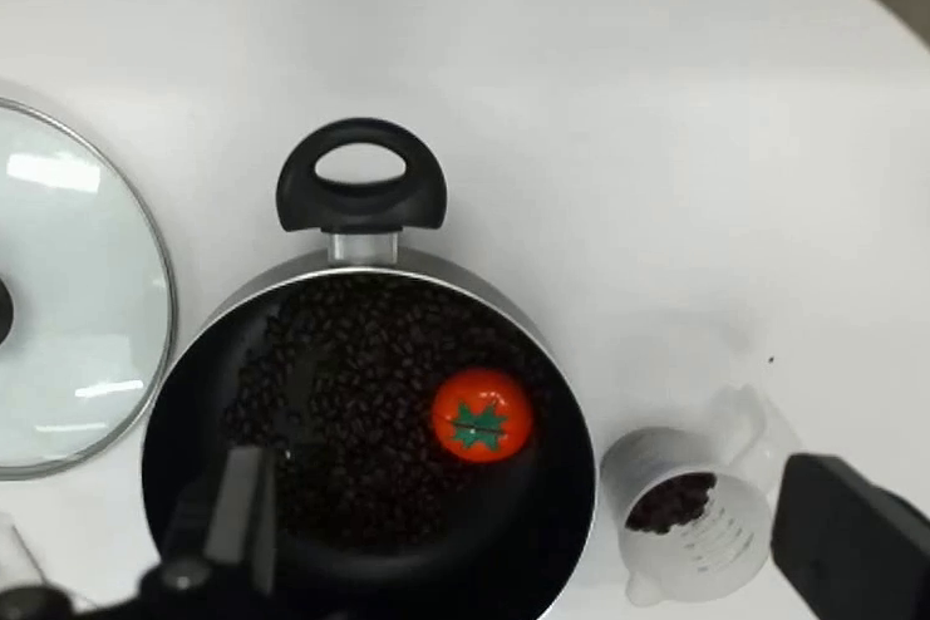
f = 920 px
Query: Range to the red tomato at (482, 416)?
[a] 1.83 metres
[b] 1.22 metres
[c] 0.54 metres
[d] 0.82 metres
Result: c
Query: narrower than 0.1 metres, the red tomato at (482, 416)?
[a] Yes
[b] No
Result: a
